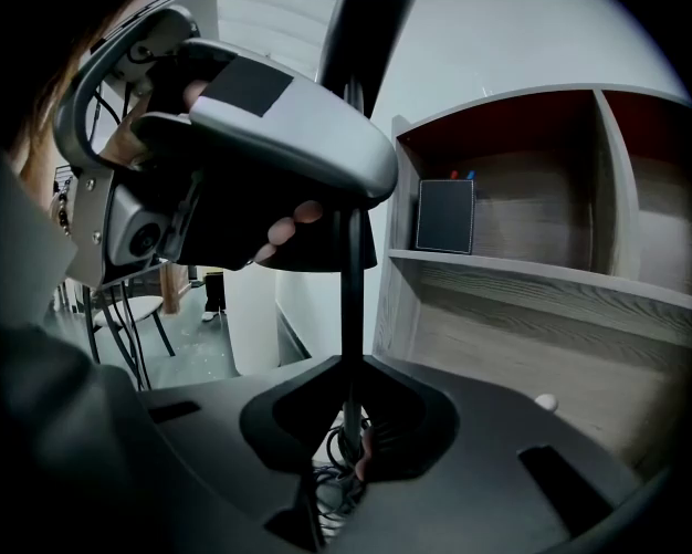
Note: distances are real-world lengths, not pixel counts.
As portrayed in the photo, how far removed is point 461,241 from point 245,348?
102.5cm

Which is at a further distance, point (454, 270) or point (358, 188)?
point (454, 270)

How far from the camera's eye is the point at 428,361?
0.34 meters

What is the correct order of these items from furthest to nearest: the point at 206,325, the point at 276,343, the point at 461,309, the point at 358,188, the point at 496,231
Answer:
the point at 206,325
the point at 276,343
the point at 461,309
the point at 496,231
the point at 358,188

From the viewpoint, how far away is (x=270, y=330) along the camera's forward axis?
2.846 ft

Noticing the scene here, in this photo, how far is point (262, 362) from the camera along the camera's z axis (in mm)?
841

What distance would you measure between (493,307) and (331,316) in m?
0.65

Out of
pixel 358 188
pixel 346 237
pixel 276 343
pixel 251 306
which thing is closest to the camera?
pixel 358 188

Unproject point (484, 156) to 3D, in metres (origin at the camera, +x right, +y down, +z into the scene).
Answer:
(0.257, -0.225, 0.212)

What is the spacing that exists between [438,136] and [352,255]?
287 millimetres

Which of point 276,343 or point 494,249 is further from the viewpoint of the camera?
point 276,343

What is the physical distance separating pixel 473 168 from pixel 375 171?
13.33 inches

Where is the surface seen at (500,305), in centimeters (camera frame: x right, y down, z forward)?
(26.1, 5.0, 22.0)

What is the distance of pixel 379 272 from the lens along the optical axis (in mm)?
499

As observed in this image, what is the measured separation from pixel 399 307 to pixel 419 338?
0.12 metres

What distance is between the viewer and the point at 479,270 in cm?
23.7

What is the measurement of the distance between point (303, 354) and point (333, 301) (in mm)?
641

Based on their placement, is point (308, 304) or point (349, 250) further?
point (308, 304)

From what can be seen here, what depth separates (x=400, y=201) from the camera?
25.9 cm

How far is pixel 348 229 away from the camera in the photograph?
90 mm

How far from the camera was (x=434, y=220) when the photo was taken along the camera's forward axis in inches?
8.83

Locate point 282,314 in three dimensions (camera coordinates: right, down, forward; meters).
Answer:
(-0.666, 0.394, 1.680)

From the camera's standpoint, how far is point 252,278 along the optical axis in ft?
2.48
